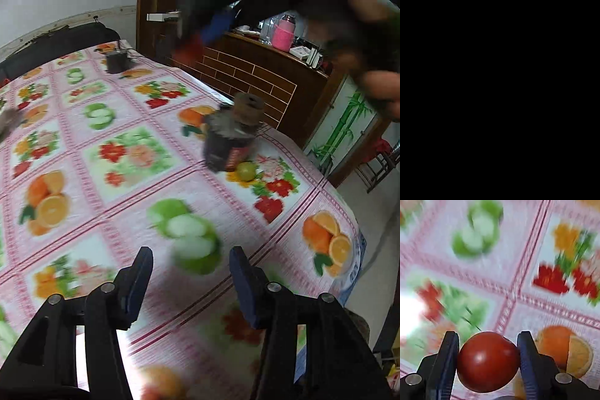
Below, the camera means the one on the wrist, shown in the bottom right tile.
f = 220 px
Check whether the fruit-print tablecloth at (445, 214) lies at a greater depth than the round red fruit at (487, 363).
yep
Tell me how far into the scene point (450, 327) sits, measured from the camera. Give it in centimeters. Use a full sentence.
From where the picture was taken, point (450, 327) is about 21.7 centimeters away.
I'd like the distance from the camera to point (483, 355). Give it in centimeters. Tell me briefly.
The distance between the lens and point (483, 355) is 10.4 centimeters.
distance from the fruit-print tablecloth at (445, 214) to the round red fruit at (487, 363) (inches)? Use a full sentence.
The direct distance between the fruit-print tablecloth at (445, 214) and the round red fruit at (487, 363) works out to 8.1 inches.
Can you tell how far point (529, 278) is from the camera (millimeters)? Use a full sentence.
The estimated depth of point (529, 278) from the camera is 234 millimeters.
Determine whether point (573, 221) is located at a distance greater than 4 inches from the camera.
yep
